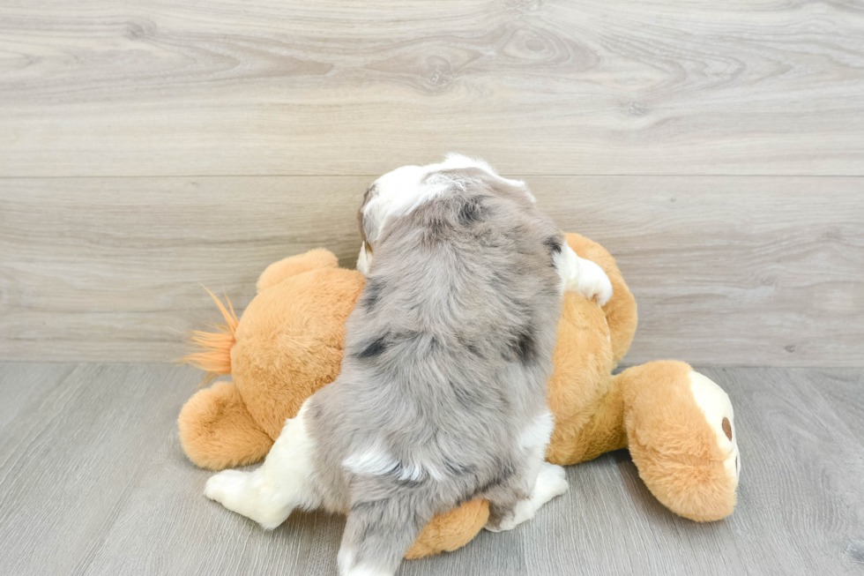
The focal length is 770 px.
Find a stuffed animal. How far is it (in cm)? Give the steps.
Position in the image: (579, 392)
Opposite edges: (187, 357), (733, 428)
Apparent span = √((733 − 187)² + (428 − 357)²) = 551 px
Actual span ≈ 43.0 cm
Depth = focal length × actual span ÷ apparent span = 770 × 43.0 ÷ 551 = 60.1 cm
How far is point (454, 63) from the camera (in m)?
0.653
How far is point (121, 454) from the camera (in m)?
0.663
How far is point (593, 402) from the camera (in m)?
0.621
